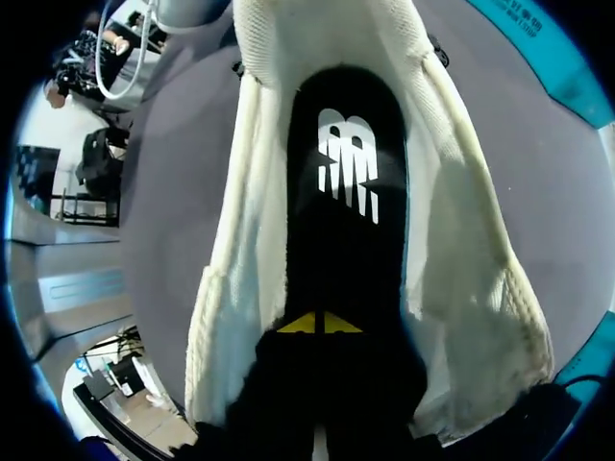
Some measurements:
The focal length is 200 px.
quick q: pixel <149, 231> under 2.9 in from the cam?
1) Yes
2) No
2
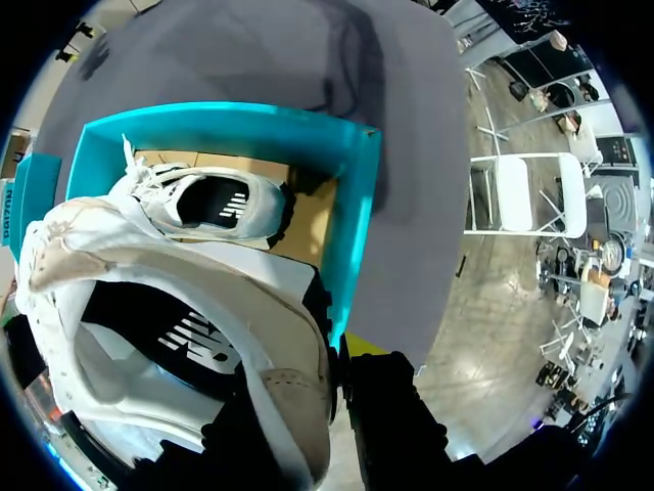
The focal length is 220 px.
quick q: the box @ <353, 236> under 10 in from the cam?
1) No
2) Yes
2
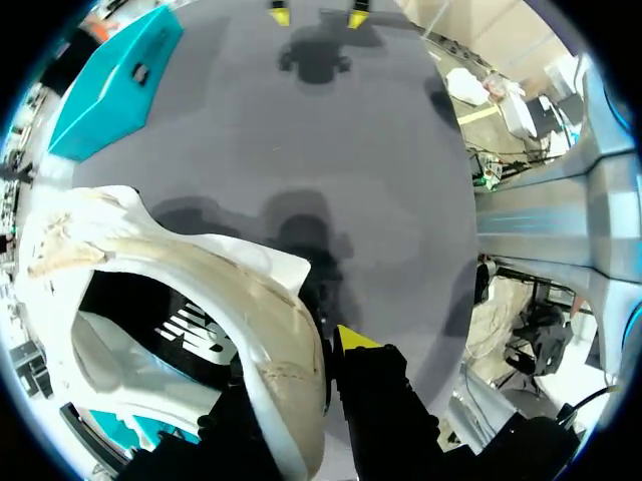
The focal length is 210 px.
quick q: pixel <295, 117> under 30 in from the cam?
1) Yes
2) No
1
